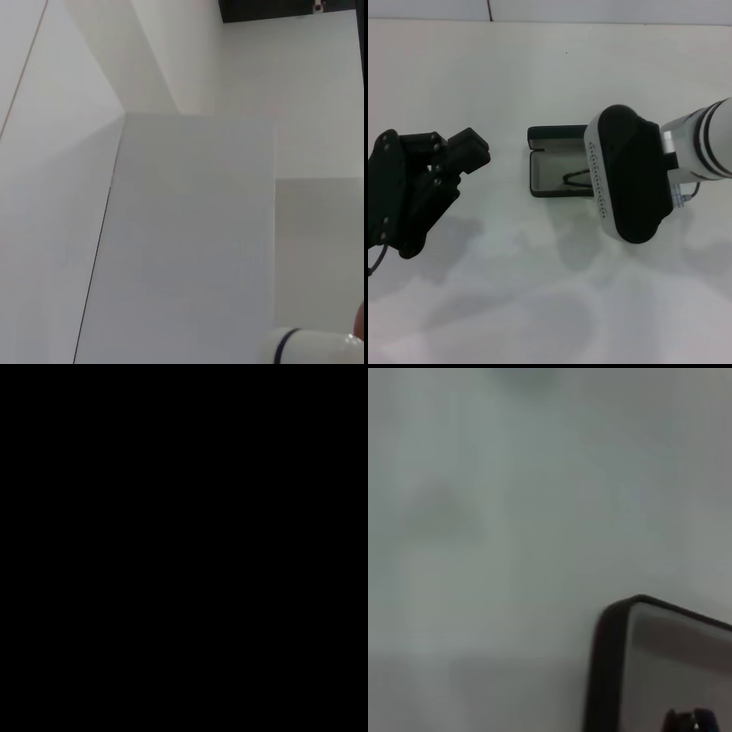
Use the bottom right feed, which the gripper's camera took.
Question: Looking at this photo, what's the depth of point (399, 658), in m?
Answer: Close to 0.192 m.

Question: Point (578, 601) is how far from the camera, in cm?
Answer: Around 22.7 cm.

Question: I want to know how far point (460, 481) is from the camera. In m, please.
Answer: Its depth is about 0.212 m.

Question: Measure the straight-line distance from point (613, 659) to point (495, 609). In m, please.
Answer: Around 0.035 m.

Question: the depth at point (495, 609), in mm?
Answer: That's 211 mm.

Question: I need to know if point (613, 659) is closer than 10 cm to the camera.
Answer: no

